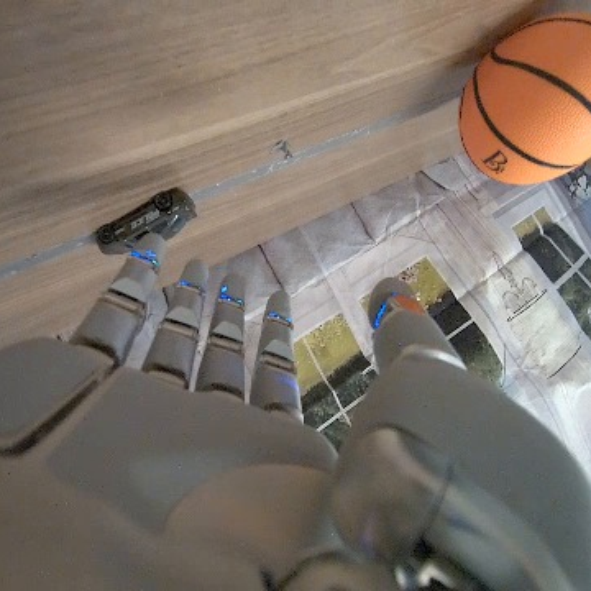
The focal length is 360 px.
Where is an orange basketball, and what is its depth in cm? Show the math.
Pixel: (547, 97)
Edge pixels: (503, 39), (590, 155)
Span in the image = sqrt((590 - 503)^2 + (155 - 39)^2) = 145 px
Physical span ≈ 10.7 cm
Depth = focal length * physical span / span in the image = 360 * 10.7 / 145 = 26.6 cm
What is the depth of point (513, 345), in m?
0.613
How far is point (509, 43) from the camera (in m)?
0.279
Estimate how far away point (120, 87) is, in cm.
14.8
